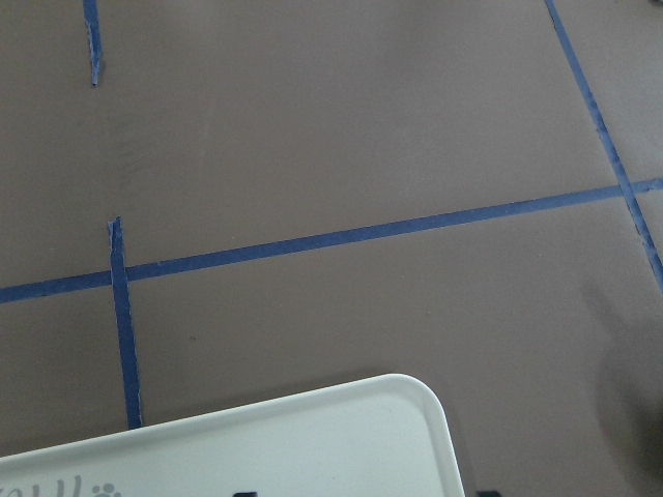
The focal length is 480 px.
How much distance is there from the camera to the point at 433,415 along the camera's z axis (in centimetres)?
31.9

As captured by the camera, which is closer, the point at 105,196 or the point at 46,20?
the point at 105,196

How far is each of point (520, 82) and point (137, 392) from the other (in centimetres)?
38.5

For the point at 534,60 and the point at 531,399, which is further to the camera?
the point at 534,60

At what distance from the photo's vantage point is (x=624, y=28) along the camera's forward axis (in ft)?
1.478

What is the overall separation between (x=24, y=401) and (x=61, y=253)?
3.72 inches

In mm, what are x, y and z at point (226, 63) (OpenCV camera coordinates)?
(-83, -147, 377)

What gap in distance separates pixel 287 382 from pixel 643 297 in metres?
0.282

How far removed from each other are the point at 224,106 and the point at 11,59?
157mm

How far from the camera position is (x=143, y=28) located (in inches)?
14.76

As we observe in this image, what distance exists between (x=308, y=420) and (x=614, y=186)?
311 mm

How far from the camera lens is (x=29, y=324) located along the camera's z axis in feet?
0.998

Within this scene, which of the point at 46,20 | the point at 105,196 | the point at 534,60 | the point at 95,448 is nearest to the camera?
the point at 95,448

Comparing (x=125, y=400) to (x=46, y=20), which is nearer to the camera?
(x=125, y=400)

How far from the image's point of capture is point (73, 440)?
0.951 ft

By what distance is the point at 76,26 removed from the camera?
36.7 centimetres

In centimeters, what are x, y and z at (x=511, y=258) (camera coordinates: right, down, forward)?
(13.6, 0.5, 36.7)

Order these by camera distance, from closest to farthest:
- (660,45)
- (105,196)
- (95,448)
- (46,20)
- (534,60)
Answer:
(95,448) → (105,196) → (46,20) → (534,60) → (660,45)

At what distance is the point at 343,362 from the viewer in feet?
1.071

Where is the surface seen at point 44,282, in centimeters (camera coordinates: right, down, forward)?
(-18.7, 2.0, 31.3)

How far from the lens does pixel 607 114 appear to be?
1.372 ft

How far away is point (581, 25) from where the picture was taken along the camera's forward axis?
443 millimetres

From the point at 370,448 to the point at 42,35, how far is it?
15.01 inches
